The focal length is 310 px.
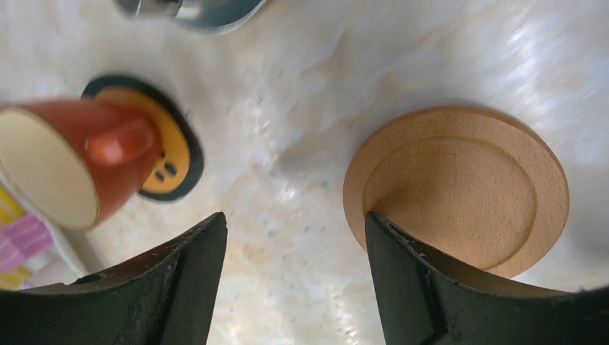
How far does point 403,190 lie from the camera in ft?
0.450

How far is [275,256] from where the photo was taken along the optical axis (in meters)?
0.195

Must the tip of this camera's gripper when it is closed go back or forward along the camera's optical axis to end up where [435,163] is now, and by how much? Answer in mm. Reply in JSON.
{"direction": "back", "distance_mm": 22}

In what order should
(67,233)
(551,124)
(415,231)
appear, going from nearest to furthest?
1. (551,124)
2. (415,231)
3. (67,233)

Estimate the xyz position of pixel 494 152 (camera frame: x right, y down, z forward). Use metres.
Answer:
(0.073, -0.009, 0.118)

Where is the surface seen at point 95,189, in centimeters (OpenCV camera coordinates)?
(-9.0, 0.6, 13.2)

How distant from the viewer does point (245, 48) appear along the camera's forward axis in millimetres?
142

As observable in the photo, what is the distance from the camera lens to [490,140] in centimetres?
11.7

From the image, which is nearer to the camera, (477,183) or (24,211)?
(477,183)

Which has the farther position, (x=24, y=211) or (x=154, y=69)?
(x=24, y=211)

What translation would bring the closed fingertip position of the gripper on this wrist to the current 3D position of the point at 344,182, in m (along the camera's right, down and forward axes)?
(0.024, -0.017, 0.005)

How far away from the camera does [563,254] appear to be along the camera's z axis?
132mm

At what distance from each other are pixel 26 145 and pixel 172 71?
7.2cm

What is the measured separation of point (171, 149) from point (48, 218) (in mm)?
70

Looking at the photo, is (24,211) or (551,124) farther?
(24,211)

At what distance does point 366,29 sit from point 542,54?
61mm

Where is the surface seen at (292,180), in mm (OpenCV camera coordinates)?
(-6, 3, 164)

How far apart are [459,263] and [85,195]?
0.492ft

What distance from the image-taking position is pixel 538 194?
11.7cm

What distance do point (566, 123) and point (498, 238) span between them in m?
0.050

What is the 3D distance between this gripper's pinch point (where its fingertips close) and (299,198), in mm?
21

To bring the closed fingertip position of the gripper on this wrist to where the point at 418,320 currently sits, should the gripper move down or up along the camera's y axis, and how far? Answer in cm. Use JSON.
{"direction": "down", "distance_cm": 1.9}

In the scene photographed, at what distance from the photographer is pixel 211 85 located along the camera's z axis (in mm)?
157

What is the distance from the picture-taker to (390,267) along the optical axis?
0.110 meters

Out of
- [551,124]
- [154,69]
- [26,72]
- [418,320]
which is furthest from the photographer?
[26,72]

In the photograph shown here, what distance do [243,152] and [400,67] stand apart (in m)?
0.090

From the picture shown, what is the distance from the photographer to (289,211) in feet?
0.574
